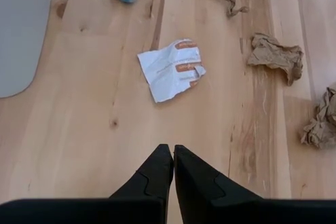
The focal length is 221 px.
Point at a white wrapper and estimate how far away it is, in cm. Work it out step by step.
Position in the image: (172, 69)
Edge pixels: (146, 79), (201, 60)
Apparent span = sqrt((201 - 146)^2 + (79 - 60)^2) = 58 px
True span ≈ 7.6 cm
Depth = focal length * true span / apparent span = 221 * 7.6 / 58 = 29.0 cm
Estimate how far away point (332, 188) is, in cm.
26.6
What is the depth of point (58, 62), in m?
0.266
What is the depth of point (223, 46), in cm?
31.1
